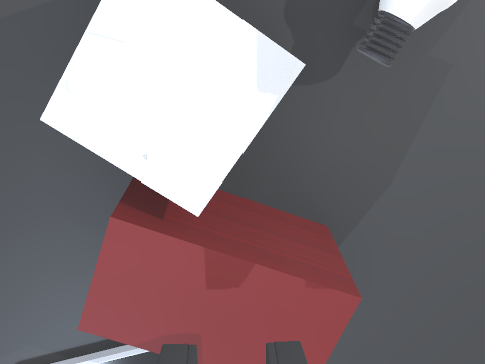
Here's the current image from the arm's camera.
> Determine the additional camera distance of the spot at pixel (97,235) over the block seen at (218,282).
about 5.4cm
> How far apart are the spot at pixel (217,238) and the bulb seen at (411,4) in real space, point to point?
about 9.6cm
> I want the one farther from the camera, the bulb seen at (411,4) or the spot at pixel (78,154).
the spot at pixel (78,154)
